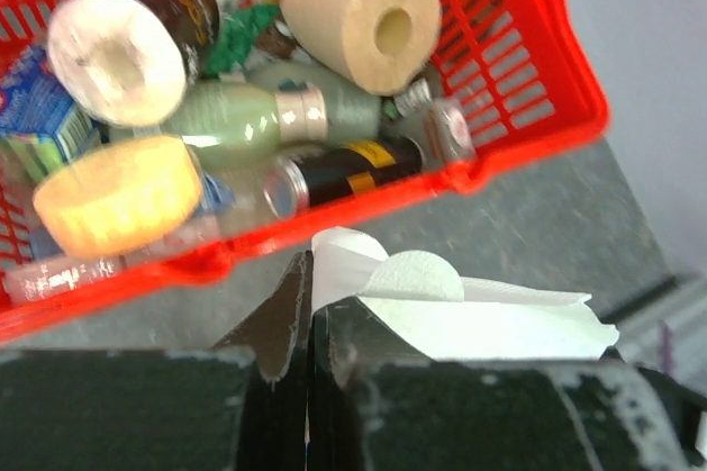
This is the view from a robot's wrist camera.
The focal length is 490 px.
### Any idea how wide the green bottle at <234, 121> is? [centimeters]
7.2 cm

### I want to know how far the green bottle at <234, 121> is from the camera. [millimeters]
407 mm

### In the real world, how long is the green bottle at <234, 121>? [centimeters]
13.8 cm

